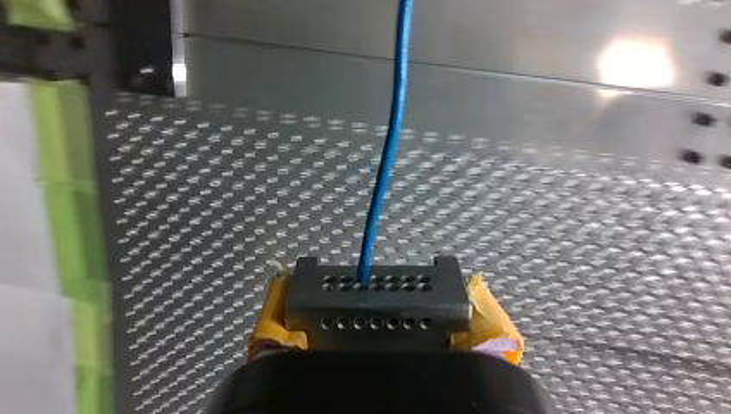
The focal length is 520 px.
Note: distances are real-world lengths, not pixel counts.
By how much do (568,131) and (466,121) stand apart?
81mm

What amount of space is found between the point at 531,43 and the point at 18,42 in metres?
0.420

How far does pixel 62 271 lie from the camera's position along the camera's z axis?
1.674ft

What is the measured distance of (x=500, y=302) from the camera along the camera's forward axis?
477 mm

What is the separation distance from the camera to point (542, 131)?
0.418 metres

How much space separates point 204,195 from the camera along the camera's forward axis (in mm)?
466

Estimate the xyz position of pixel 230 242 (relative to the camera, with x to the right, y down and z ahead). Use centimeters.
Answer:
(-12.7, 1.9, 48.1)

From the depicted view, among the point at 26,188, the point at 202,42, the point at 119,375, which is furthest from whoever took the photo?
the point at 119,375

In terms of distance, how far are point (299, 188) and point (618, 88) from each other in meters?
0.269

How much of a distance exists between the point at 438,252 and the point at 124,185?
289mm

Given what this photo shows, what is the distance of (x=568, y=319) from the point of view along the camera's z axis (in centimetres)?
47.7

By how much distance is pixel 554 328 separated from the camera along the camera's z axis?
1.581 ft

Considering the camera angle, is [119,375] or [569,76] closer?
[569,76]

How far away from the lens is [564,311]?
1.556 feet

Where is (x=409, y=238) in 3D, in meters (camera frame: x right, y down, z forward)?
(0.037, 0.015, 0.463)

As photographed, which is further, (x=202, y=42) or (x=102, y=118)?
(x=102, y=118)

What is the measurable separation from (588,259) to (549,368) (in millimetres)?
117

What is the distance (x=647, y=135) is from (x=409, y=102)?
0.189m

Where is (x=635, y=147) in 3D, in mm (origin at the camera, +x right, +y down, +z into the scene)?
(213, -59, 415)

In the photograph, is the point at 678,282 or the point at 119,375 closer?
the point at 678,282

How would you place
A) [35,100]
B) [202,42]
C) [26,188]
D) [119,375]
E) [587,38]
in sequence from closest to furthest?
[587,38] → [202,42] → [35,100] → [26,188] → [119,375]

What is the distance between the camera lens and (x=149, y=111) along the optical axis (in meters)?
0.441

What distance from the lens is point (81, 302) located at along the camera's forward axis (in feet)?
1.713
